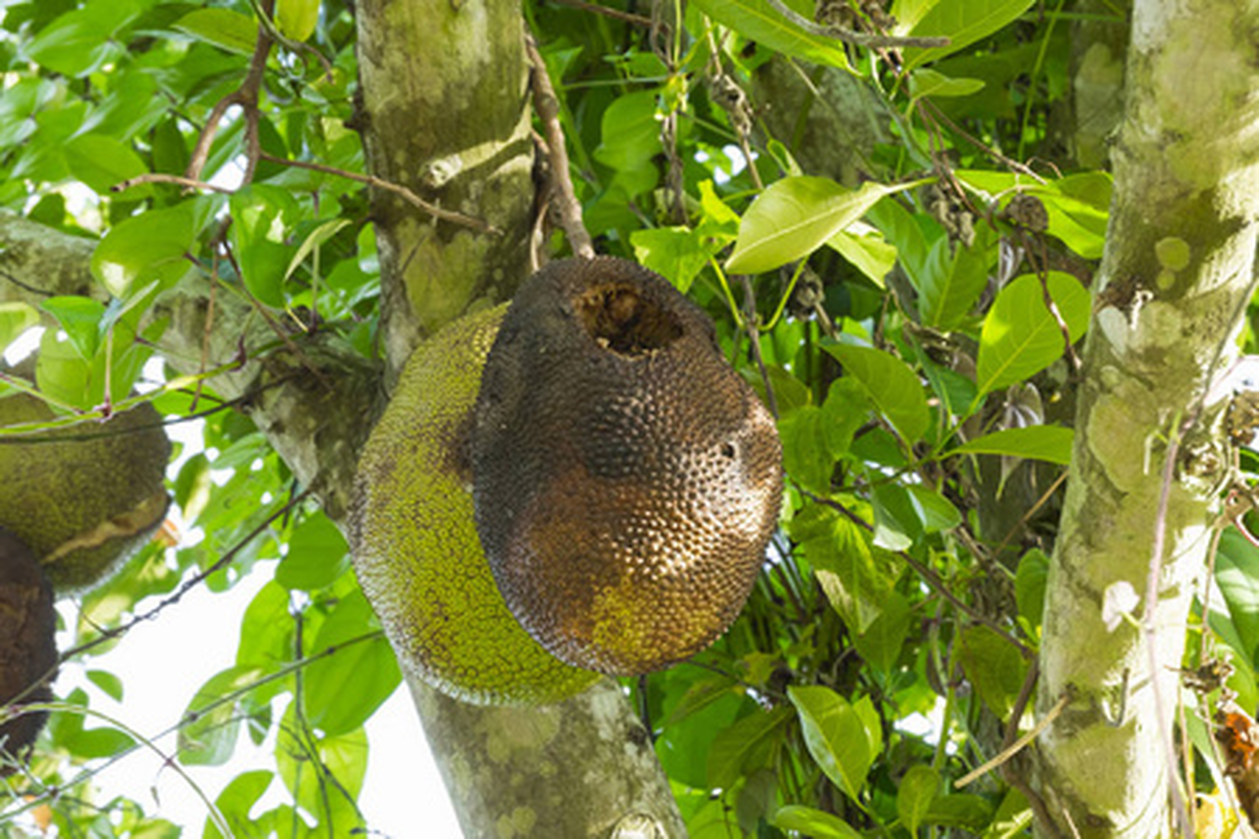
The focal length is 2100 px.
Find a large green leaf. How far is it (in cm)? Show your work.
Location: (798, 219)
Edges: (726, 264), (916, 183)
Size in pixels = sqrt((916 - 726)^2 + (264 - 183)^2) = 207 px
Actual size: about 16.9 cm
Distance from the camera = focal length * actual size / size in pixels = 2100 * 16.9 / 207 = 171.4 cm
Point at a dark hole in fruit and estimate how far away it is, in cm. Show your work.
Location: (625, 320)
Edges: (577, 300), (675, 339)
Size in pixels = sqrt((675 - 577)^2 + (339 - 300)^2) = 105 px
Actual size: about 8.9 cm
Distance from the camera = focal length * actual size / size in pixels = 2100 * 8.9 / 105 = 178.0 cm
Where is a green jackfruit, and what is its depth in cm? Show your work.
Location: (619, 471)
Edges: (591, 264), (647, 667)
Size in pixels = sqrt((647 - 591)^2 + (667 - 264)^2) = 407 px
Actual size: about 32.4 cm
Distance from the camera = focal length * actual size / size in pixels = 2100 * 32.4 / 407 = 167.2 cm
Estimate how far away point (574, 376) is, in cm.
168.9
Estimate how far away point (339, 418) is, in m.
2.228
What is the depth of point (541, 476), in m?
1.668
